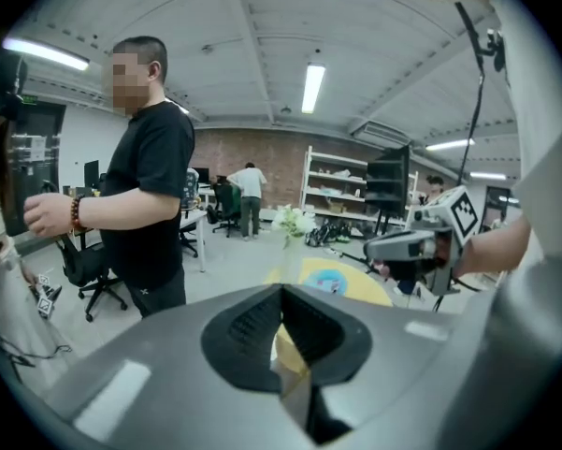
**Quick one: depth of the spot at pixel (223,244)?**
About 7.7 feet

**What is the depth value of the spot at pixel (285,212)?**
About 1.9 feet

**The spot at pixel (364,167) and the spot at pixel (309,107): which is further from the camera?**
The spot at pixel (364,167)

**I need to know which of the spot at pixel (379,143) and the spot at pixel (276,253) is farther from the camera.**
The spot at pixel (379,143)

